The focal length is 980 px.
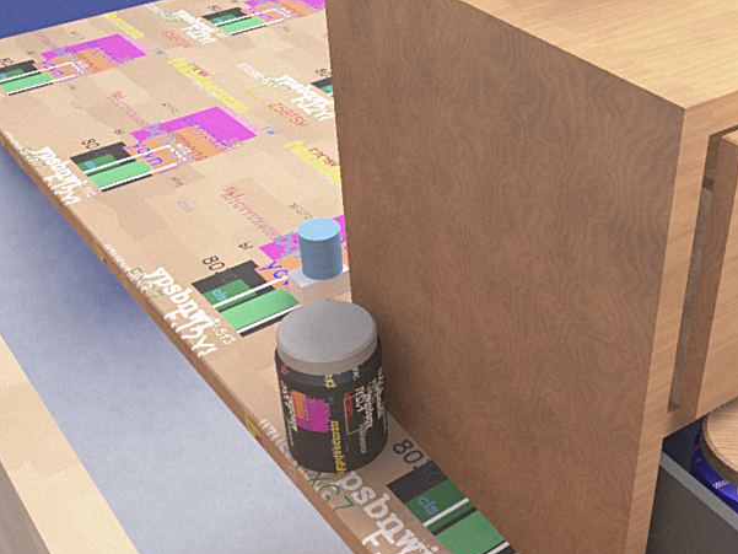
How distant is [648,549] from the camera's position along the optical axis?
552 millimetres

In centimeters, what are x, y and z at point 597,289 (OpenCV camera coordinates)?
(11.0, 0.6, 46.7)

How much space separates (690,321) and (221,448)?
4.699 feet

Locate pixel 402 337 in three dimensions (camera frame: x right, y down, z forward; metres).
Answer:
(0.023, 0.042, 0.693)

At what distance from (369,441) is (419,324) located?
0.103 meters

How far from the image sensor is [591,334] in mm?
484

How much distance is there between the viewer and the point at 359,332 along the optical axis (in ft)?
2.219

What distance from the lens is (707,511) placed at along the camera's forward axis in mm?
491

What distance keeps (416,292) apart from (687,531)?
229 millimetres

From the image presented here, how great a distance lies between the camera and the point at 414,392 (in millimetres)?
707

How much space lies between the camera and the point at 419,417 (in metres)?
0.714

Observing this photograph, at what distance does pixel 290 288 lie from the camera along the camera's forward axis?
0.903m

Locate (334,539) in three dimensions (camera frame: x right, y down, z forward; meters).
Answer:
(-0.056, 0.428, 1.602)

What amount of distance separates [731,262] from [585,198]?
0.072m

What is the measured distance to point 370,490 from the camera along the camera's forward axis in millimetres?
703

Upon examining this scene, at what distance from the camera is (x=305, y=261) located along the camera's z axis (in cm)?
87.8
